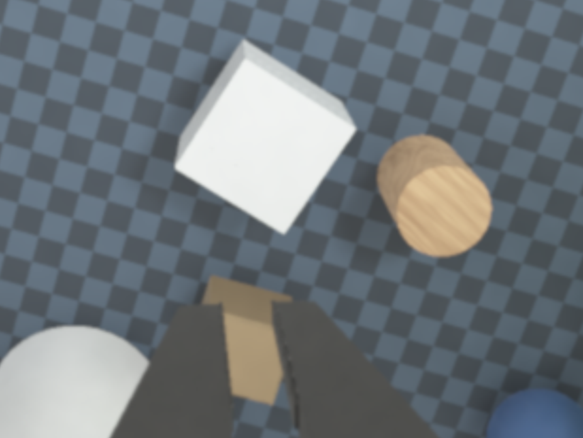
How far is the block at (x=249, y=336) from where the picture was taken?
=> 0.335 m
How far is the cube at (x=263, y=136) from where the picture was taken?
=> 0.304 m
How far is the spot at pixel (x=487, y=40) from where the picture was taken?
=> 0.341 m
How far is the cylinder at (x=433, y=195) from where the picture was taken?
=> 0.314 m
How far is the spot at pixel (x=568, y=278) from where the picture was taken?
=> 0.372 m
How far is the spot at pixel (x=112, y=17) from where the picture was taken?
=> 0.329 m
